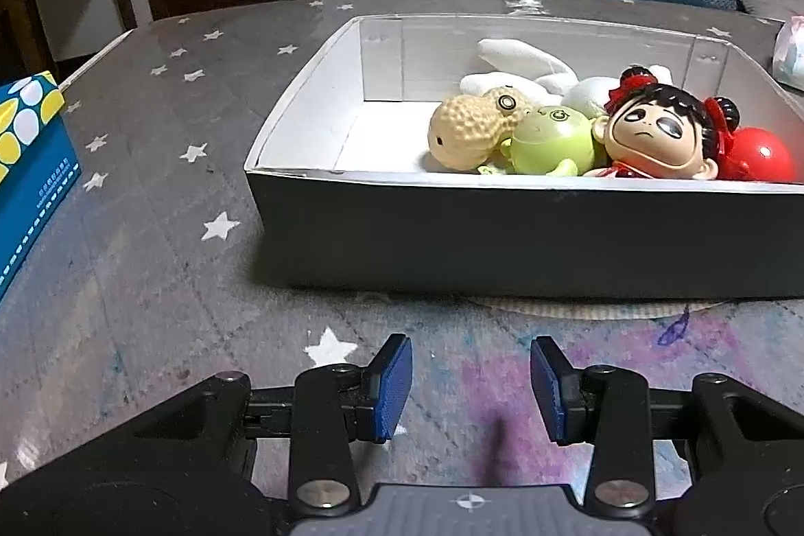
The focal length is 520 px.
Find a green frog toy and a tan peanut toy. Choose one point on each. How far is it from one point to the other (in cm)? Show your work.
Green frog toy: pixel (552, 150), depth ≈ 25.8 cm
Tan peanut toy: pixel (470, 136), depth ≈ 27.7 cm
Difference in the image plane ≈ 4.3 cm
Depth difference = 27.7 − 25.8 = 1.9 cm
Straight-line distance = √(difference in the image plane² + depth difference²) = √(4.3² + 1.9²) = 4.7 cm
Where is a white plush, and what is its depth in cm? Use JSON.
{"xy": [525, 61], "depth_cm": 33.0}
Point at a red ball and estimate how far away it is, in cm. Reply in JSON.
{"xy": [761, 157], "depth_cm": 23.0}
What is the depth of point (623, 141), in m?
0.24
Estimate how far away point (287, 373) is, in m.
0.21
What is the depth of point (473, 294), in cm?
24.3
